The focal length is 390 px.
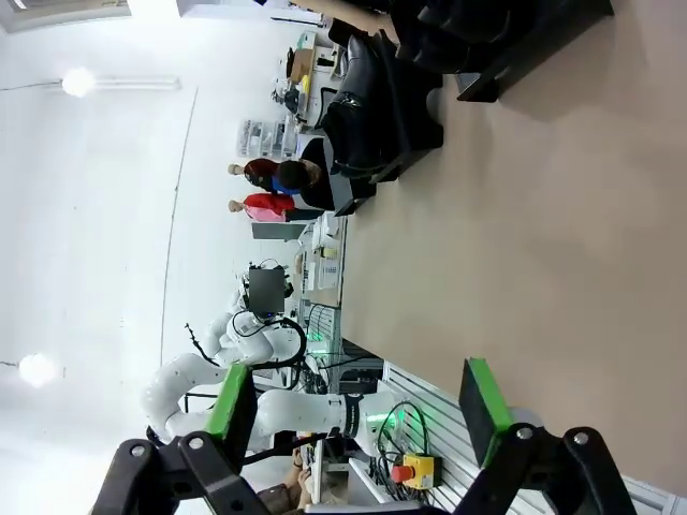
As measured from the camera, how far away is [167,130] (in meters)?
4.651

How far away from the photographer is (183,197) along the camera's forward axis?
15.784ft

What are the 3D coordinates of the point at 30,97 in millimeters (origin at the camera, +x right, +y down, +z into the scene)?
(-4556, -2438, 3932)

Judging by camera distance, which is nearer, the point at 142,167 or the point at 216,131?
the point at 142,167

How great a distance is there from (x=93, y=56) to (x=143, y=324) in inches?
147.67

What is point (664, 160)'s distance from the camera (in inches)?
8.35

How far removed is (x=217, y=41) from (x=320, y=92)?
192.6 cm

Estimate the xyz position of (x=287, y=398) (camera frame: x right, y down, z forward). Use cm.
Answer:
(-14.7, 34.3, 95.4)

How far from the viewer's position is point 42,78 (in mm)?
3842

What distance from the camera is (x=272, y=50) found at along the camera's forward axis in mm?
4770

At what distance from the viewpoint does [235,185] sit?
202.60 inches

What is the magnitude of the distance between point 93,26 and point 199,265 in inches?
147.31

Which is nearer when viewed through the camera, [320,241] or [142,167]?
[320,241]

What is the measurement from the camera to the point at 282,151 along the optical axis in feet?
18.187

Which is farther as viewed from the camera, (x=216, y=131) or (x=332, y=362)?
(x=216, y=131)

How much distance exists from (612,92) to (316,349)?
2.278 meters

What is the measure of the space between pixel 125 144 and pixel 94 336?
2551 mm

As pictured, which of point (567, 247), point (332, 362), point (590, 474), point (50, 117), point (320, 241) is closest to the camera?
point (590, 474)

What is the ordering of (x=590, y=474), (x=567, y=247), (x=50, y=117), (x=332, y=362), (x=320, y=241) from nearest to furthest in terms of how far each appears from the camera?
(x=590, y=474) < (x=567, y=247) < (x=332, y=362) < (x=320, y=241) < (x=50, y=117)

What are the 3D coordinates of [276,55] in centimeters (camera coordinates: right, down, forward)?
(-94.6, -291.4, 482.6)

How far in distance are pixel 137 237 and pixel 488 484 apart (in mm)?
5217

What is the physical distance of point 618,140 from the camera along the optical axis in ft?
0.849

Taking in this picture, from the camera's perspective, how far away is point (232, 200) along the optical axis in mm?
5126
